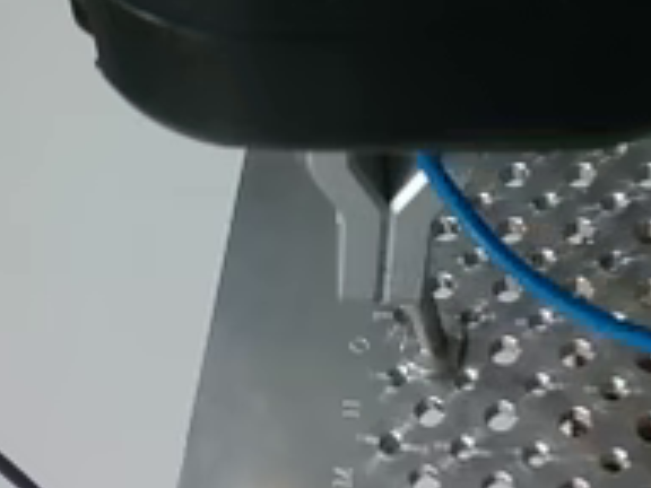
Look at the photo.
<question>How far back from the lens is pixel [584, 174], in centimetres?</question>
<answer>About 32.2 cm.</answer>
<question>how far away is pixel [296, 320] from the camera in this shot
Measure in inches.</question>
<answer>About 12.6 in.</answer>
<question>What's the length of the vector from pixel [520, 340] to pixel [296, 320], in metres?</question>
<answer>About 0.068 m.</answer>
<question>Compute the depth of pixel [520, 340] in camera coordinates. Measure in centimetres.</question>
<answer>About 30.1 cm.</answer>
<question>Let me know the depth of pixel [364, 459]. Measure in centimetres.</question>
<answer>About 29.4 cm.</answer>
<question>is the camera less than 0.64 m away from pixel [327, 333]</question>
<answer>Yep.</answer>
